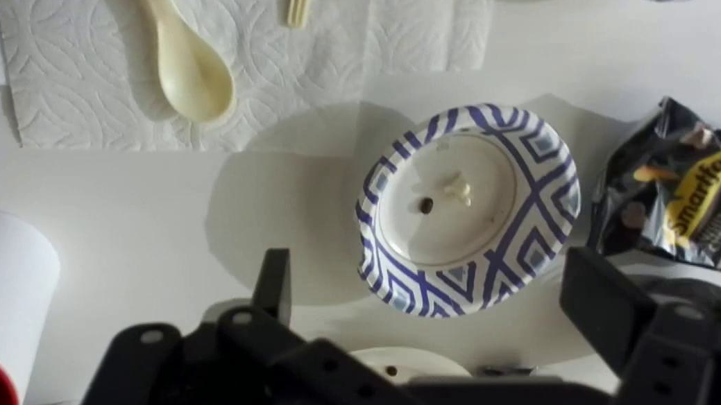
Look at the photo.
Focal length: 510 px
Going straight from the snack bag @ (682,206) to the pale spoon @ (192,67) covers 0.34 meters.
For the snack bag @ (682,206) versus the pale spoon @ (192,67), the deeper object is the snack bag.
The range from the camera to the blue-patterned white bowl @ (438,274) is 0.36 meters.
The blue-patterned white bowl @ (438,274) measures 0.14 meters across.
